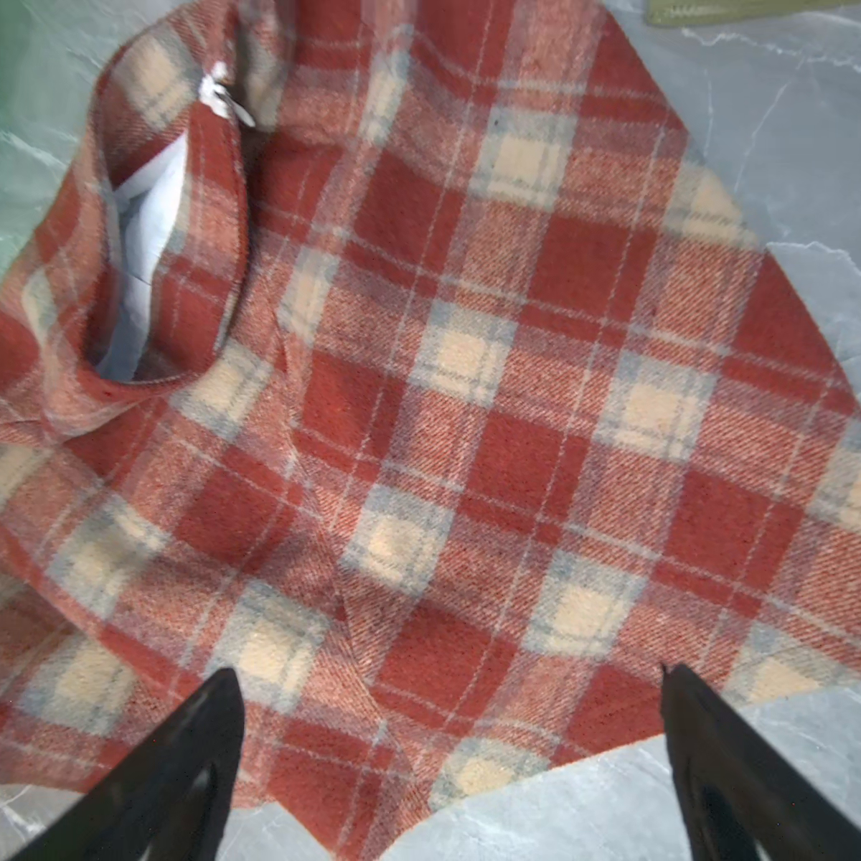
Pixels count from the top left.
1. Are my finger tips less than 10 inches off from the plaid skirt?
Yes
